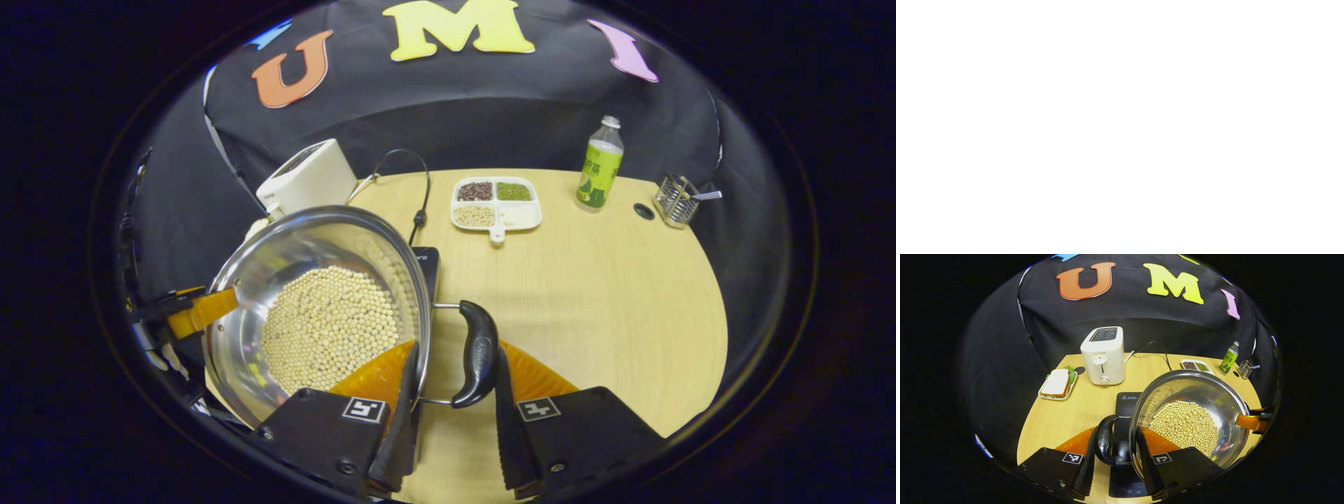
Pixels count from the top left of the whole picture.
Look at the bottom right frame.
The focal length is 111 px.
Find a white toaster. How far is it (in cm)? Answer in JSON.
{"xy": [1104, 355], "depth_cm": 27.8}
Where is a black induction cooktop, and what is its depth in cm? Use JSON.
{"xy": [1126, 403], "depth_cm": 26.3}
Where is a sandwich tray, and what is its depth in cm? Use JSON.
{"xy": [1057, 384], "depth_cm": 32.5}
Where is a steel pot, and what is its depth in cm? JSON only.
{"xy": [1204, 393], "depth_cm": 19.3}
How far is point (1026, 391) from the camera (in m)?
0.474
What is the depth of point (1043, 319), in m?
0.405
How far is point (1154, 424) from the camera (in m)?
0.178
